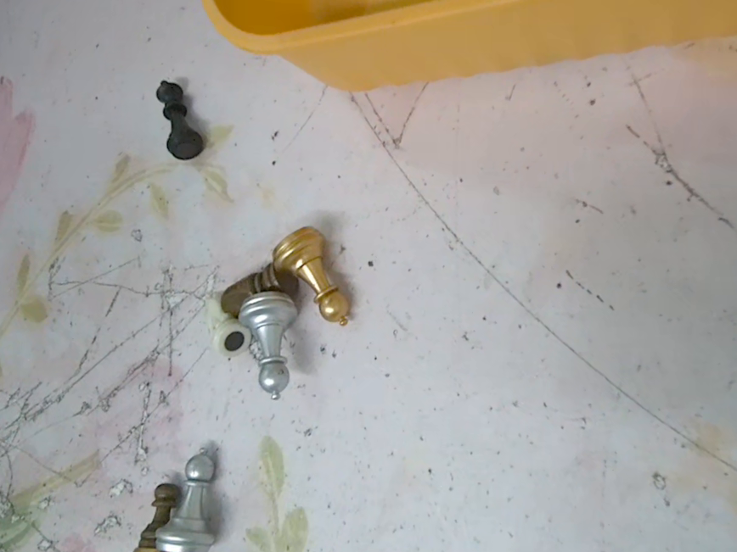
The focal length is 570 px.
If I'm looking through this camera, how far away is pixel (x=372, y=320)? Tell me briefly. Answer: In this image, the depth of pixel (x=372, y=320) is roughly 24.8 centimetres.
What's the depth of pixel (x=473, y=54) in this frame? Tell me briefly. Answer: In this image, the depth of pixel (x=473, y=54) is roughly 21.0 centimetres.
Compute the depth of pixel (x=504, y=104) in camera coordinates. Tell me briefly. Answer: Pixel (x=504, y=104) lies at roughly 23.1 centimetres from the camera.
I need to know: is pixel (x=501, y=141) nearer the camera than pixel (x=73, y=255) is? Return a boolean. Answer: true
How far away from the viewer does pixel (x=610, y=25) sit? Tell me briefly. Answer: Measured from the camera, pixel (x=610, y=25) is 17.9 centimetres away.
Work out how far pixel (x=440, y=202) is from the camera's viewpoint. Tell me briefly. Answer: Seen from the camera, pixel (x=440, y=202) lies at a depth of 24.0 centimetres.
